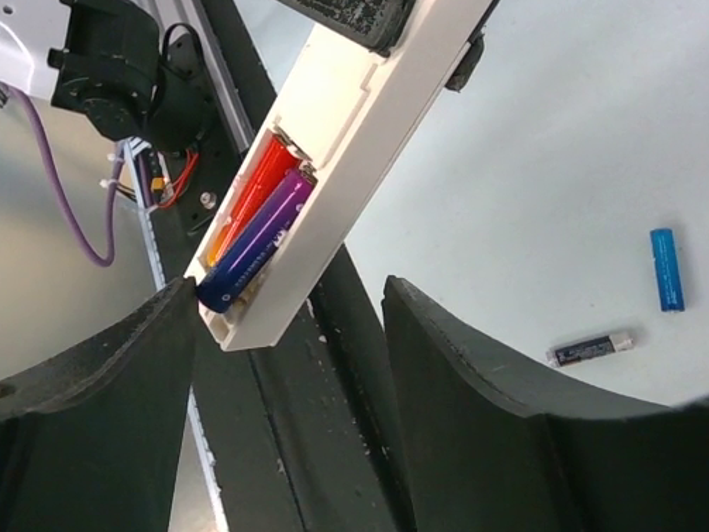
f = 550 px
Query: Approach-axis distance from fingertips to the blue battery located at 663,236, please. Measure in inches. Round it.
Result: approx. 4 inches
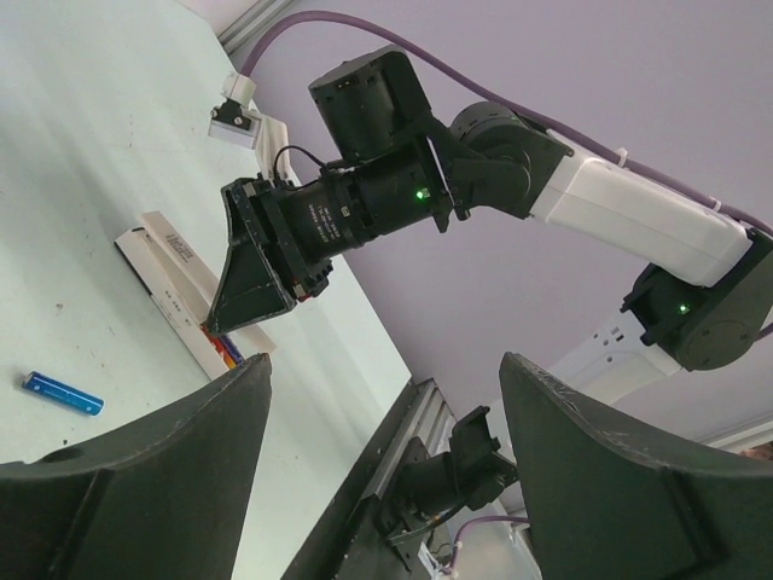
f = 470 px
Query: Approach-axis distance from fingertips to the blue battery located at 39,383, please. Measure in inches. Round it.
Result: approx. 2 inches
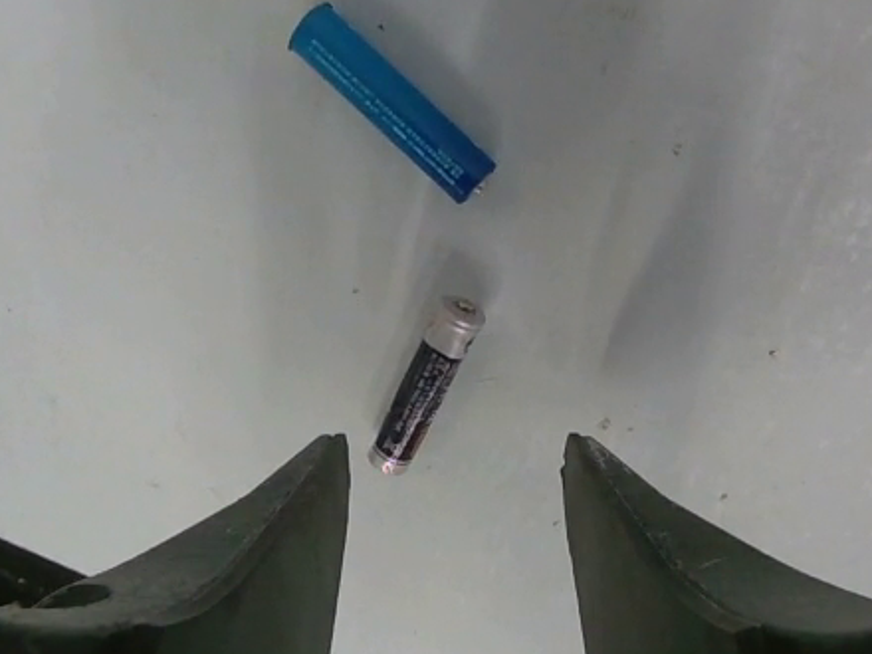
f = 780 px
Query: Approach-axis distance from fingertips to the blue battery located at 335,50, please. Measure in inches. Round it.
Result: approx. 2 inches
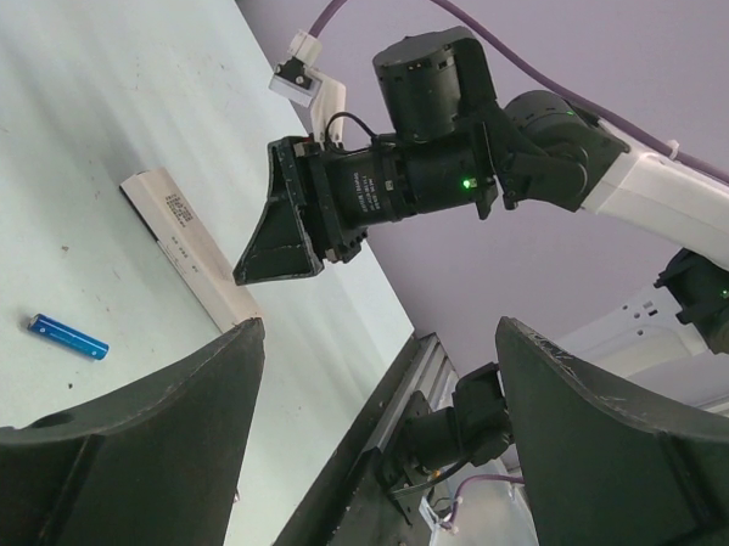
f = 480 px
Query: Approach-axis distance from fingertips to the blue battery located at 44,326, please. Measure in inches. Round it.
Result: approx. 2 inches
